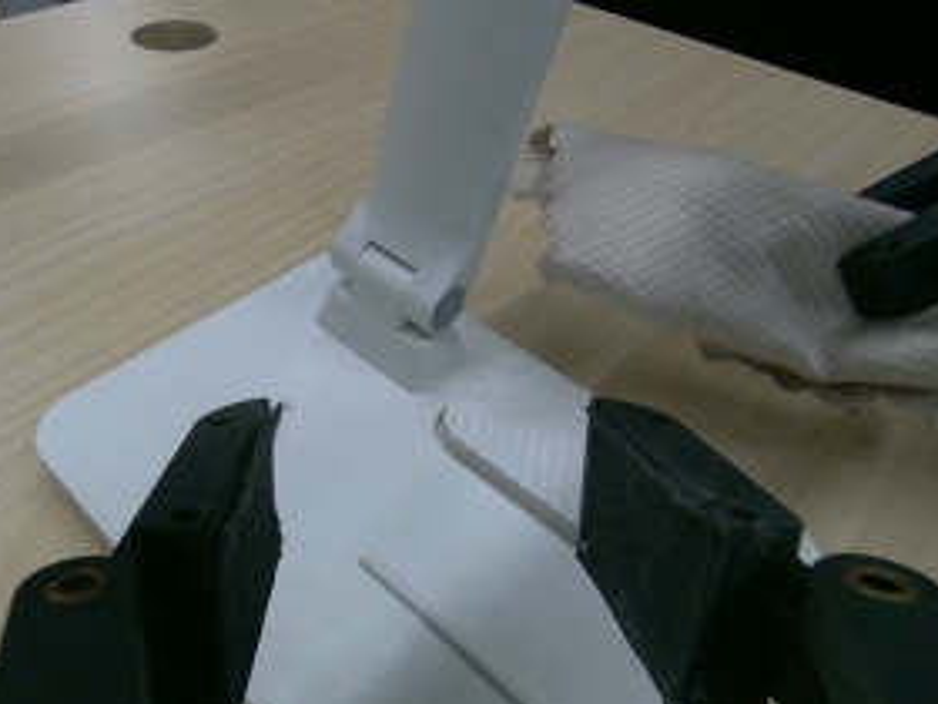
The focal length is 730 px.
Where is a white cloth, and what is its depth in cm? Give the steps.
Position in the image: (698, 239)
Edges: (742, 360), (804, 183)
Size in the image = sqrt((804 - 742)^2 + (360 - 183)^2) = 188 px
True size: about 4.6 cm
Distance from the camera = focal length * true size / size in the image = 730 * 4.6 / 188 = 17.9 cm
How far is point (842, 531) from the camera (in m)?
0.198
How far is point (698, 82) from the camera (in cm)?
41.0
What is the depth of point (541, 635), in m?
0.156
